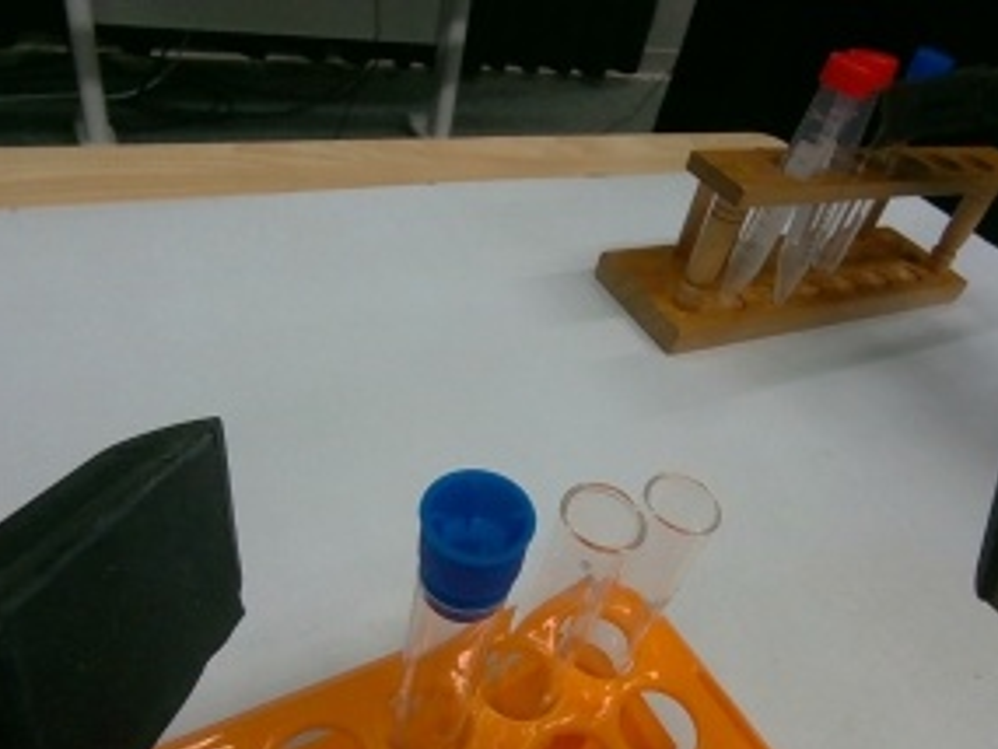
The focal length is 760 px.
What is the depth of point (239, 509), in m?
0.240
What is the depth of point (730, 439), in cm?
32.2
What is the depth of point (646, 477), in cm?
29.3
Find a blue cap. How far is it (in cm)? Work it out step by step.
Location: (477, 512)
Opposite edges: (477, 470), (477, 614)
Apparent size = 614 − 470 = 144 px
Actual size ≈ 2.1 cm
Distance from the camera = focal length × actual size / apparent size = 760 × 2.1 / 144 = 11.1 cm
